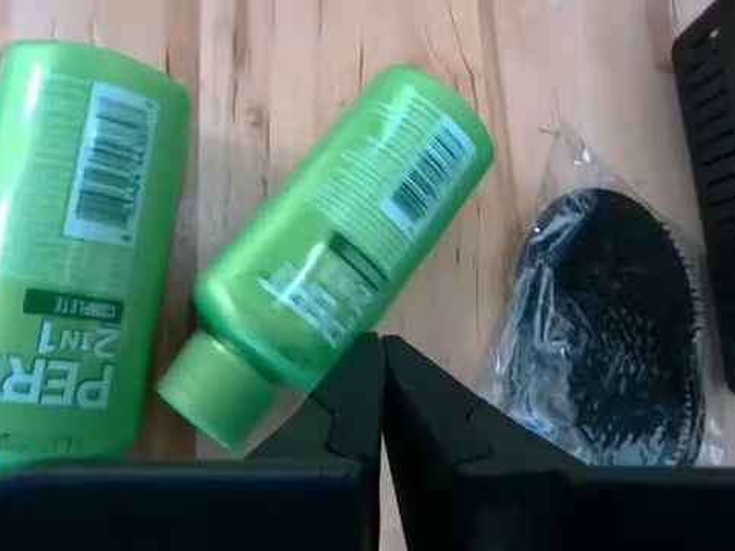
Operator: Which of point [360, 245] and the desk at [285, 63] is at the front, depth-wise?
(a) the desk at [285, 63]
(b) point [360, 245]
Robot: (b) point [360, 245]
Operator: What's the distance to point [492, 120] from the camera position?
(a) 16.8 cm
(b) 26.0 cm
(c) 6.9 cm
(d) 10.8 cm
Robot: (a) 16.8 cm
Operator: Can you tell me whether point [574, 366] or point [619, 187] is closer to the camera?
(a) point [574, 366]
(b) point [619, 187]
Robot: (a) point [574, 366]
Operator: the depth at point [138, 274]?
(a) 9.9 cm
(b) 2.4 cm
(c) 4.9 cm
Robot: (a) 9.9 cm
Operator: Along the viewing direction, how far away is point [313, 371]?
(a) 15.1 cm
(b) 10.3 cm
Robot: (b) 10.3 cm
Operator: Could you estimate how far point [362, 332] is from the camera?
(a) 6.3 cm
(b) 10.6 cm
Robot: (b) 10.6 cm
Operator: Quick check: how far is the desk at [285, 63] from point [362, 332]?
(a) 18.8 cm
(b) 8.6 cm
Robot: (b) 8.6 cm
